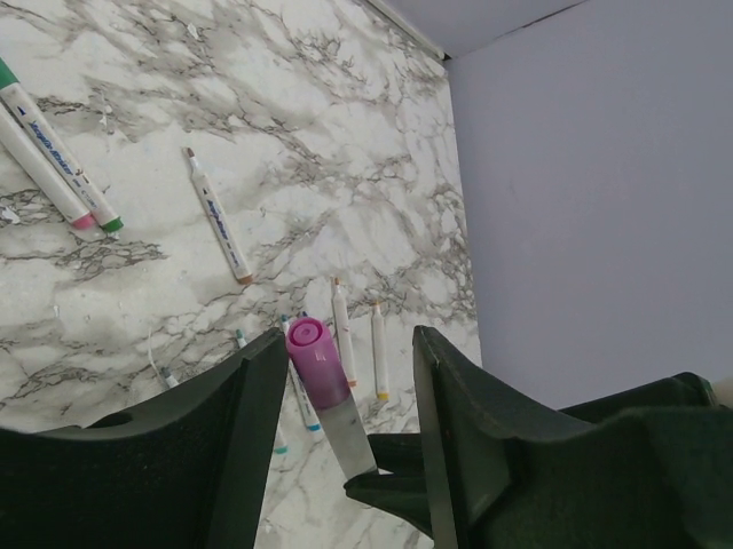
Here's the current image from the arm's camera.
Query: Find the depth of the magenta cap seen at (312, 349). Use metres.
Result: Approx. 0.120 m.
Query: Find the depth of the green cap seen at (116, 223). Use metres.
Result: Approx. 0.281 m.
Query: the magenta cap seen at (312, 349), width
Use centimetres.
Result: Approx. 1.2 cm.
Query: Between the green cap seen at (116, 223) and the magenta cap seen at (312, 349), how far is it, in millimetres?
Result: Approx. 224 mm.
